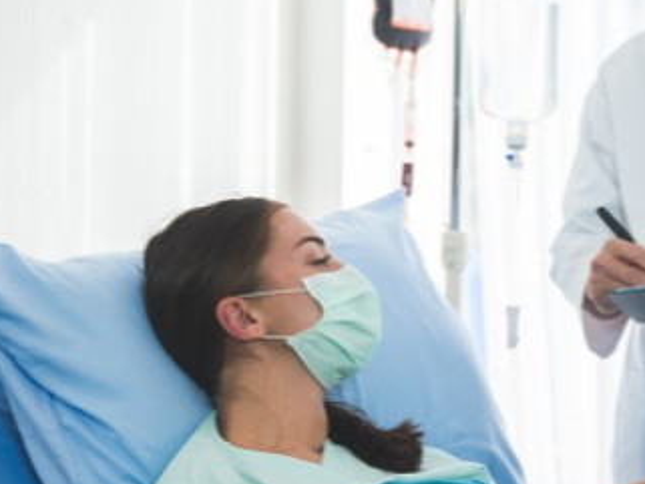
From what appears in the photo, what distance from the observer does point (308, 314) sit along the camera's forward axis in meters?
1.41

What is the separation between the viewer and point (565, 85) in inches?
96.1

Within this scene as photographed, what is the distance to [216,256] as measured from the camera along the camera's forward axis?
56.4 inches

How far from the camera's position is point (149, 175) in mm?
2589

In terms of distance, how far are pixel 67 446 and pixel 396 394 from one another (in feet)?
1.58

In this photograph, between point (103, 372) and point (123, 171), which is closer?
point (103, 372)

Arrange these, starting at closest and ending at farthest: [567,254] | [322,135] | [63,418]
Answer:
[63,418] < [567,254] < [322,135]

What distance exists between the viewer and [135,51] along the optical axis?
8.28 feet

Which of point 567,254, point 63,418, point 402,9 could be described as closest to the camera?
point 63,418

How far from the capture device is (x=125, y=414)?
4.39ft

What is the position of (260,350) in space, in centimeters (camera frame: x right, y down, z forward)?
(-7, 14, 141)

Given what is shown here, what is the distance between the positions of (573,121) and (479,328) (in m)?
0.54

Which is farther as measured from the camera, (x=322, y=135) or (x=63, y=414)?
(x=322, y=135)

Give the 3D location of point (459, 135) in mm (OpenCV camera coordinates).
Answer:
(299, -233, 2355)

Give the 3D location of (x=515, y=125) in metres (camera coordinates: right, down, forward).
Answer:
(0.41, -0.25, 2.25)

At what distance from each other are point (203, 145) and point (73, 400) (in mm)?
1439

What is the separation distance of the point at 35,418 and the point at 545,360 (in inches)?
59.4

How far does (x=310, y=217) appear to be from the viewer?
9.57 ft

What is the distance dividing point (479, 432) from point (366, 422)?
0.76 ft

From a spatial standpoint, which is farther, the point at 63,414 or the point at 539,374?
the point at 539,374

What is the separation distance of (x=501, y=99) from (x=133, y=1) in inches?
33.5

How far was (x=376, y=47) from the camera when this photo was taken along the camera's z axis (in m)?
2.83

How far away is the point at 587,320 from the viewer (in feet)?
5.48
